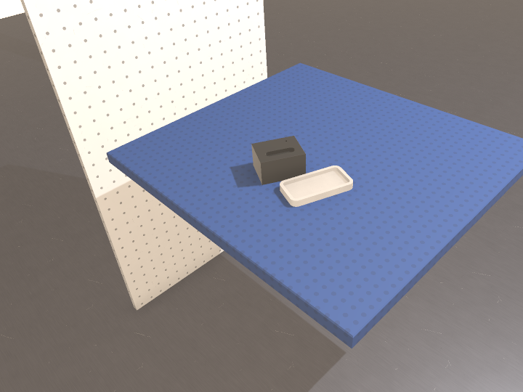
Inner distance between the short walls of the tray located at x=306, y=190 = 4.8 inches
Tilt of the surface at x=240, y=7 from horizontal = 90 deg
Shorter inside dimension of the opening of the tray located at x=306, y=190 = 2.2 inches
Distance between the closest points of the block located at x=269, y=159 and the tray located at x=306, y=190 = 0.4 inches
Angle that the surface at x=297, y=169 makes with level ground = 90 deg
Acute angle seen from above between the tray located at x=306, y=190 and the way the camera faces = 70 deg
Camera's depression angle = 39 deg
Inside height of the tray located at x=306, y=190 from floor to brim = 0.3 inches
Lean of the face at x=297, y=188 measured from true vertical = 90 deg
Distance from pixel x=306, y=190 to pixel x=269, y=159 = 3.7 inches
